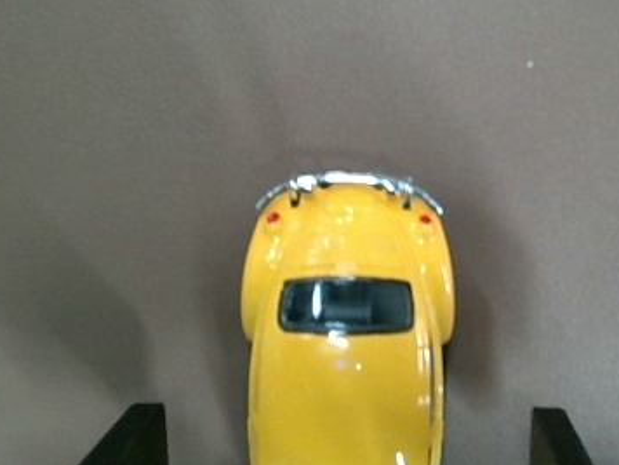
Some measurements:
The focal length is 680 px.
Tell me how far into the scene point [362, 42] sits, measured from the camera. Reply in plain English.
Looks like 151 mm.
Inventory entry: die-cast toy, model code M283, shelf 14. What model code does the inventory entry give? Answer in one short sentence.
The model code is M283.
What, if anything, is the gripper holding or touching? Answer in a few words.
Nothing that can be seen
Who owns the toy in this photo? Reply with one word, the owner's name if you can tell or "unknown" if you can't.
Unknown
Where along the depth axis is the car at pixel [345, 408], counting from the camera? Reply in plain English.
Approximately 136 mm.
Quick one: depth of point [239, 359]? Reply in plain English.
About 168 mm from the camera.
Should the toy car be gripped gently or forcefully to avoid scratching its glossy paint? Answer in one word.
Gently
